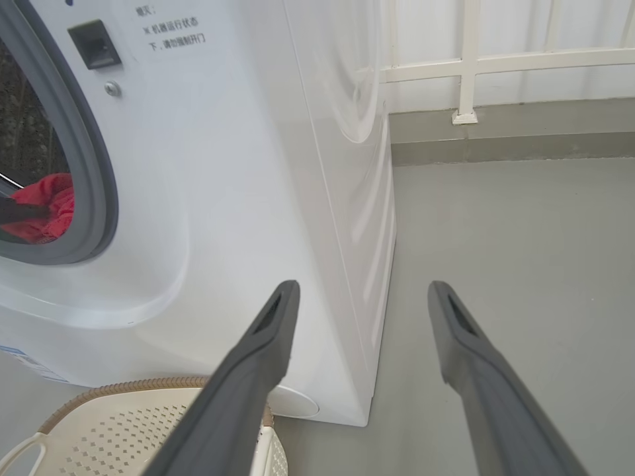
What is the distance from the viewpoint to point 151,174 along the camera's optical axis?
0.733ft

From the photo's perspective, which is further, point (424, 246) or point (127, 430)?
point (424, 246)

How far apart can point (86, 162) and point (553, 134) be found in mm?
920

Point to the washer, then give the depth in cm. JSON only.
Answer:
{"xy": [228, 198], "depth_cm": 19.6}

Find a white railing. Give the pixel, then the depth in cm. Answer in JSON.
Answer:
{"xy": [466, 67], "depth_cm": 77.3}

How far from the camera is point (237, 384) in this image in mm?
71

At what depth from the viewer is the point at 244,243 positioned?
0.721ft

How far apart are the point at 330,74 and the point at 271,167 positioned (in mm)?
105

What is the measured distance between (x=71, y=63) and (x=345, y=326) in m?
0.264

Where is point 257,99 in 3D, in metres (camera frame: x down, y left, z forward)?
(-0.064, 0.027, 0.152)

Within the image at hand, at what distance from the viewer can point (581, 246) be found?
55.2cm

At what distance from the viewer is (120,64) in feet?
0.575

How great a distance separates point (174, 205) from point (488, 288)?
1.674ft

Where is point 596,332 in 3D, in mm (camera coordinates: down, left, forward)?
(142, -415, 434)

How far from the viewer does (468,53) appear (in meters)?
0.754

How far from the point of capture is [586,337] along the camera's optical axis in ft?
1.418

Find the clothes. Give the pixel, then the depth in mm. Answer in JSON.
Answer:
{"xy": [45, 198], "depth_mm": 381}

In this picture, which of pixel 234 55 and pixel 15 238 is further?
pixel 15 238

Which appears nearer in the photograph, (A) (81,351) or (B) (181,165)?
(B) (181,165)

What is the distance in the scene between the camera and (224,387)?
0.070 metres
